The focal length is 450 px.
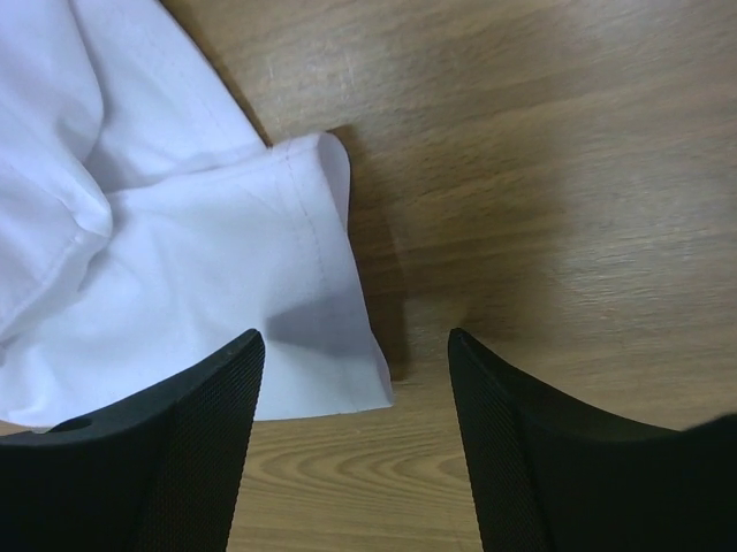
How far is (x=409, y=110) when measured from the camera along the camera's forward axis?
0.420ft

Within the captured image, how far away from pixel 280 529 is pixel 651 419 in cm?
18.2

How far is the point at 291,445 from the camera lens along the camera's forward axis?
20.1 centimetres

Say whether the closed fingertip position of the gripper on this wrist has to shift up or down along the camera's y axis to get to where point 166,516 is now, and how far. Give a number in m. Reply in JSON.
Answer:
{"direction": "down", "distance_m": 0.023}

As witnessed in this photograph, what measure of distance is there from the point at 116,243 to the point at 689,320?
193 millimetres

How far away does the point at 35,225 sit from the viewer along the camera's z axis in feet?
0.48

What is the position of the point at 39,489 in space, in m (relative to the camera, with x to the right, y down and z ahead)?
(-0.039, 0.025, 0.053)

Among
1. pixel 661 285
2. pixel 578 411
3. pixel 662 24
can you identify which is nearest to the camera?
pixel 578 411

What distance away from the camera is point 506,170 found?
129 mm

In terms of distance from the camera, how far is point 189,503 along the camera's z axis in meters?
0.09

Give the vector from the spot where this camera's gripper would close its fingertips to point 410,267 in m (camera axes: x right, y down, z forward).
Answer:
(0.019, -0.023, 0.000)

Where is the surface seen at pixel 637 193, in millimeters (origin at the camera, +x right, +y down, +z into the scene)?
(73, -23, 123)

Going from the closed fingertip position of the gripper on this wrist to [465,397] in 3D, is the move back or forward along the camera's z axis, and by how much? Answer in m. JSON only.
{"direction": "back", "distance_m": 0.025}

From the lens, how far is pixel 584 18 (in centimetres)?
10.9

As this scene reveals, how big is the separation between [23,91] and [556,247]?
0.16 meters

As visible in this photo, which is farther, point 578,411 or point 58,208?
point 58,208

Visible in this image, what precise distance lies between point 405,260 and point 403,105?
0.157ft

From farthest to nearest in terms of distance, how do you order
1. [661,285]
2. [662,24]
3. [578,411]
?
[661,285] → [662,24] → [578,411]

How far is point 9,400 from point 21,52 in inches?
6.76

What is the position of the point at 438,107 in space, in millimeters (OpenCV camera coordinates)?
(19, -48, 126)

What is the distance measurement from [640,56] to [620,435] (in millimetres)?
94

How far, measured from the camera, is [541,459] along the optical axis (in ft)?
0.23

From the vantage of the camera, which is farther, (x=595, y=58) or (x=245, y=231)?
(x=245, y=231)

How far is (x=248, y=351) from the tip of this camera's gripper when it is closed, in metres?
0.04

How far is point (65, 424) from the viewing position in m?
0.08

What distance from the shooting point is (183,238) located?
0.499 feet

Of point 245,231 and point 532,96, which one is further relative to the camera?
point 245,231
